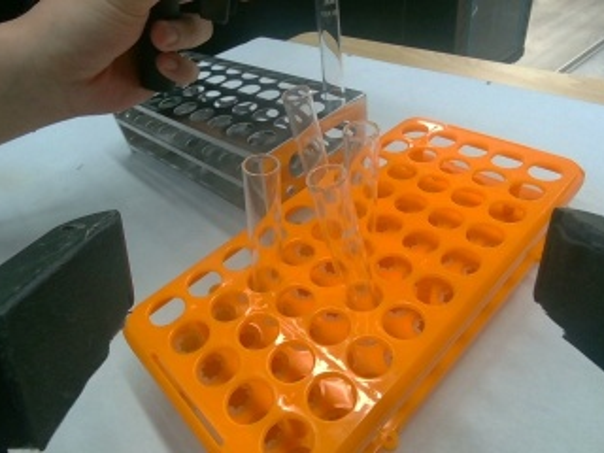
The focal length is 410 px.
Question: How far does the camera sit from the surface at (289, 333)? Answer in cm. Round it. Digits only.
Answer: 18

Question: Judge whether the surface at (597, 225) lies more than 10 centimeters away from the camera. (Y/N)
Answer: N

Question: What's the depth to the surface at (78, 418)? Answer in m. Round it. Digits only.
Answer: 0.22

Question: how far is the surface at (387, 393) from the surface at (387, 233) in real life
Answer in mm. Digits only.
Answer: 98

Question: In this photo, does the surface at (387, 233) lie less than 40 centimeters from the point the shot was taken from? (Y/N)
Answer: Y

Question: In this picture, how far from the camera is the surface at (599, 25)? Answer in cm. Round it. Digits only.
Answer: 229

